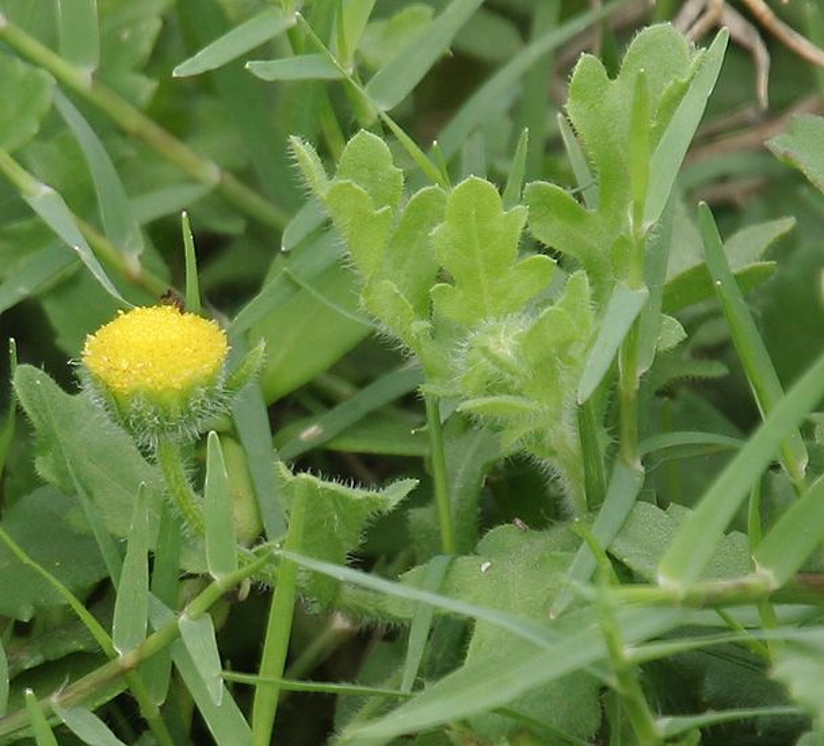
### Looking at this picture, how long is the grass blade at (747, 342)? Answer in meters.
0.019

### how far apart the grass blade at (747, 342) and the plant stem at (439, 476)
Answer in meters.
0.025

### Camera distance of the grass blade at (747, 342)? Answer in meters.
0.140

